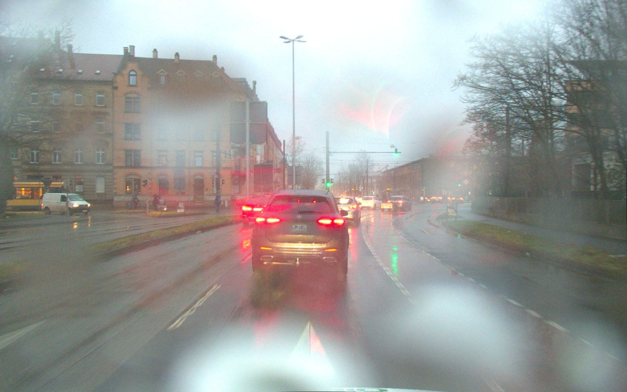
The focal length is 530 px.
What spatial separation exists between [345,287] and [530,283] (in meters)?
3.52

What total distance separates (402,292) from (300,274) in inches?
69.4

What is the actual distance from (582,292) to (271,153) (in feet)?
18.9

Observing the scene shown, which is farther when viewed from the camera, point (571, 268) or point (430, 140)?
point (430, 140)

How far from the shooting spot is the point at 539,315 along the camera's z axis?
7165 mm

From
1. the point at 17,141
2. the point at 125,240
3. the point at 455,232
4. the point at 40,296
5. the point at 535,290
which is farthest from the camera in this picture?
the point at 17,141

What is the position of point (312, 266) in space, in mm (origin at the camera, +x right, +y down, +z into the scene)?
(-117, 1225, 9189)

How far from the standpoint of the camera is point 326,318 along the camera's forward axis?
9054 mm

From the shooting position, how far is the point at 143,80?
6988cm

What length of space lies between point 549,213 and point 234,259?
19.8 metres

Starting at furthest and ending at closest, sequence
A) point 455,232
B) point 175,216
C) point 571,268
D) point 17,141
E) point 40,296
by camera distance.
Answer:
point 175,216, point 17,141, point 455,232, point 571,268, point 40,296

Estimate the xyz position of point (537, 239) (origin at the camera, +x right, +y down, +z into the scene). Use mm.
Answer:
(7138, 1469, 17240)

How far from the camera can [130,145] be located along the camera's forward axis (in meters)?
69.6

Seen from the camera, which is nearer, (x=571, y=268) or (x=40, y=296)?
(x=40, y=296)

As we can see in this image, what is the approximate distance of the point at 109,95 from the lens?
69.3 m

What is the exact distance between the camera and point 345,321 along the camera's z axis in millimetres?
9053

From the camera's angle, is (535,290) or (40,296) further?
(535,290)

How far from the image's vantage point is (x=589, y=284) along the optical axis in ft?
31.7

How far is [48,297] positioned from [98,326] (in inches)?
93.2

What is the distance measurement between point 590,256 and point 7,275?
40.6 feet

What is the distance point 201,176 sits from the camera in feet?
234

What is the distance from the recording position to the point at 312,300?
29.7 ft

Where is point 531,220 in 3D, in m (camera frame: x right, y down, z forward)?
(11.02, 1.38, 27.28)
